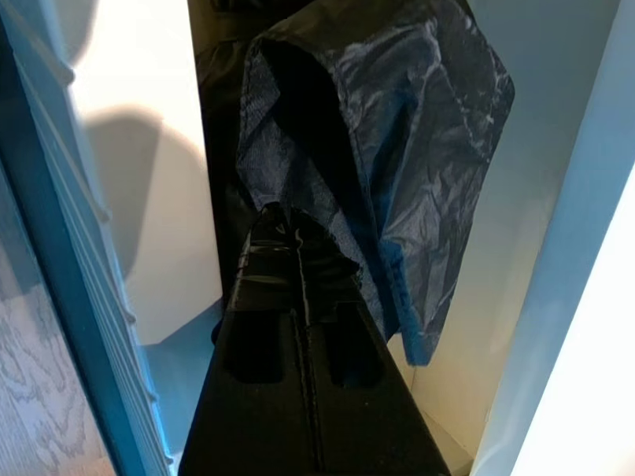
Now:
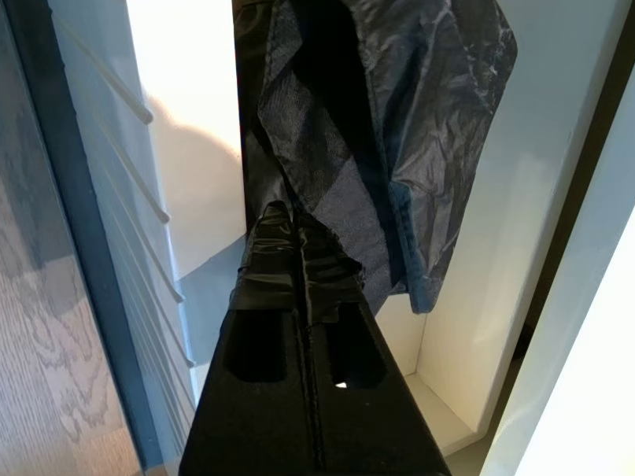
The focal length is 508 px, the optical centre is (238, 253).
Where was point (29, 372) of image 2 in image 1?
[0, 407]
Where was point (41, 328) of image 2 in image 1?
[9, 362]
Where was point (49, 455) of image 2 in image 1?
out of view
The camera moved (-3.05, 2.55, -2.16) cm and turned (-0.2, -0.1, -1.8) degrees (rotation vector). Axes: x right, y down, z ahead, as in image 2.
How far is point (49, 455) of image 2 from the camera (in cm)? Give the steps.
Same point in image 1: out of view, so can't triangulate
Estimated depth ≈ 69.2 cm
